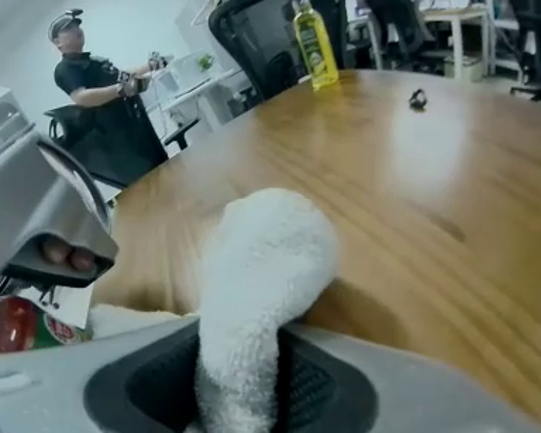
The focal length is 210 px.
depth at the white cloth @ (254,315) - 2.9 inches
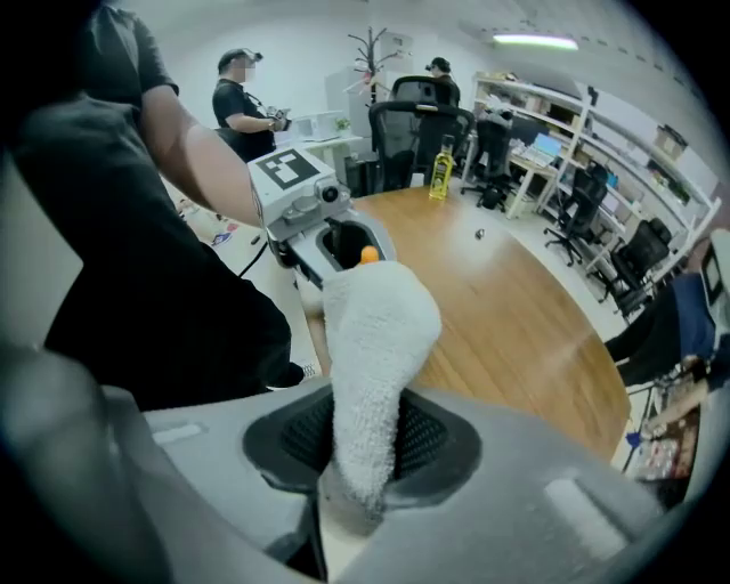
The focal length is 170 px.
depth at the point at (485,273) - 13.4 inches
